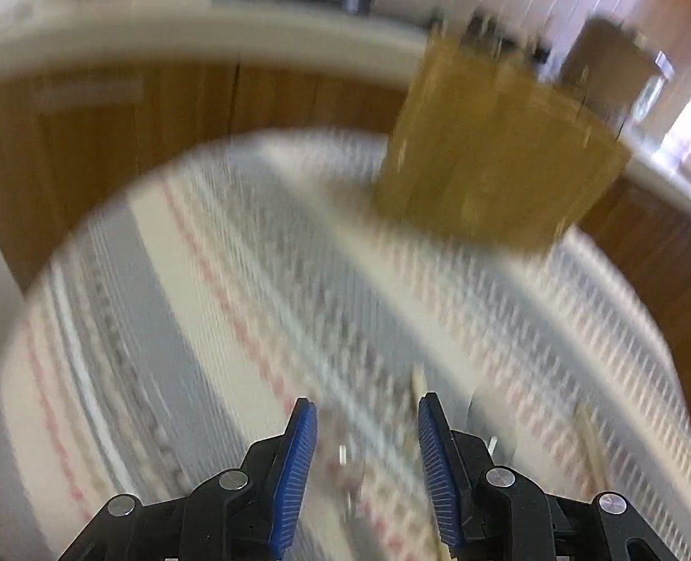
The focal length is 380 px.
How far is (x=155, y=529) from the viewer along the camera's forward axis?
0.199ft

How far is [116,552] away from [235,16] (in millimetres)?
401

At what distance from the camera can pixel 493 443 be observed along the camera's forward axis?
0.666 feet

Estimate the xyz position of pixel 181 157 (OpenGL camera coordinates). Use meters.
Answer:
(-0.203, 0.155, -0.424)

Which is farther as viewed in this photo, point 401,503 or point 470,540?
point 401,503

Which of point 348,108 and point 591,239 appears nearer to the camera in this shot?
point 348,108

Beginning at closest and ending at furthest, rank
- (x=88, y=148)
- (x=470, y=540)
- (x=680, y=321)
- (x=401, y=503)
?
(x=470, y=540) → (x=401, y=503) → (x=88, y=148) → (x=680, y=321)

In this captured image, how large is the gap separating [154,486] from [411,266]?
0.223 m

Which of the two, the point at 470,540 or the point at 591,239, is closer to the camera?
the point at 470,540

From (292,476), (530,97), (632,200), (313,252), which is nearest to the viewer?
(292,476)

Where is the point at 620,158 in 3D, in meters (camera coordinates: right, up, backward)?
(0.217, 0.105, -0.236)

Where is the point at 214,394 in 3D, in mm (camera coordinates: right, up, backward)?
(-69, -58, -184)

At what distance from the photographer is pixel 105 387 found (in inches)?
6.60

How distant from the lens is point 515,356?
0.252 meters

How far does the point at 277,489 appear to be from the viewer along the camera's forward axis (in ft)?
0.248

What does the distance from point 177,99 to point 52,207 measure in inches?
9.74

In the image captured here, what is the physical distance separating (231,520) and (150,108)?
43.3 centimetres

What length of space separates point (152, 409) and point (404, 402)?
0.140 meters

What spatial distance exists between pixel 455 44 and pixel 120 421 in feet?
1.059

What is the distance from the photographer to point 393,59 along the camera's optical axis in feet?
1.185

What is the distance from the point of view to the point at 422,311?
25.6 cm

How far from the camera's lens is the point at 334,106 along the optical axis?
41.4 centimetres

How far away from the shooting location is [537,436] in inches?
8.41
